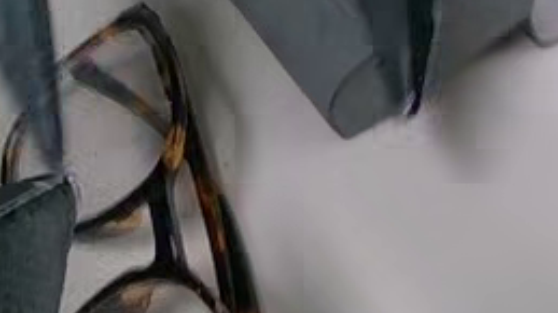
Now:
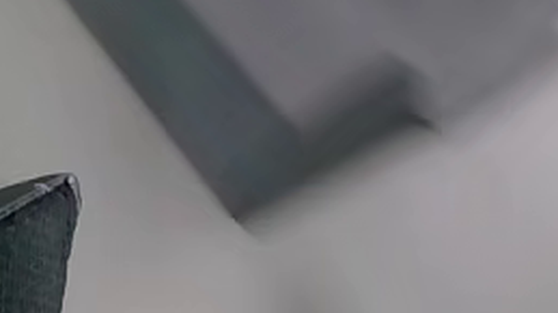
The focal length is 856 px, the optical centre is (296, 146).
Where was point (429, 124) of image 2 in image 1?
[533, 30]
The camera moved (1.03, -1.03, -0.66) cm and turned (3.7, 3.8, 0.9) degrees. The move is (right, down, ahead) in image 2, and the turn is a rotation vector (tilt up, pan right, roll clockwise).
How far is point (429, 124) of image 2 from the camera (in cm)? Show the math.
Match in image 1: (533, 30)
Lens distortion: small
Without the rotation = (533, 30) rotated by (-3.7, -3.8, -0.9) degrees = (470, 84)
Shift in x = 470 - 429 = 41 px
Pixels from centre = 470 - 296 = 174 px
Depth = (focal length * move right - pixels from centre * move ahead) / shift = (856 * 1.03 - 174 * (-0.66)) / 41 = (881.68 - (-114.84)) / 41 = 996.52 / 41 = 24.3 cm
